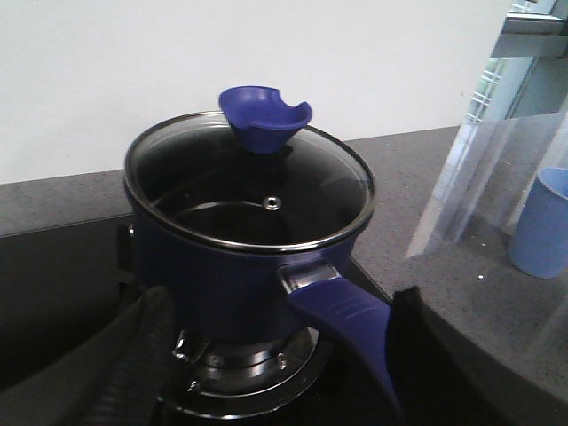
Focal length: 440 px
how far away is the surface at column 18, row 118 from the camera in this shot
Answer:
around 44.9cm
how far away is the surface at column 398, row 395 from the camera in this shot
Answer:
around 9.8cm
how far away is the surface at column 120, row 184 from the camera in this shot
Answer:
around 50.3cm
how far away is the surface at column 199, row 61 from the camera in this shot
Answer:
around 51.4cm
how far away is the surface at column 303, row 114 from the camera in this shot
Answer:
around 27.7cm
how far away is the surface at column 320, row 139 from the camera in this shot
Answer:
around 33.5cm
Work out how far the surface at column 120, row 184 is from the surface at column 398, row 395.
Answer:
around 46.1cm
Would the surface at column 106, row 20 be more than 60cm from the camera in this shot? True or false?
Answer:
false
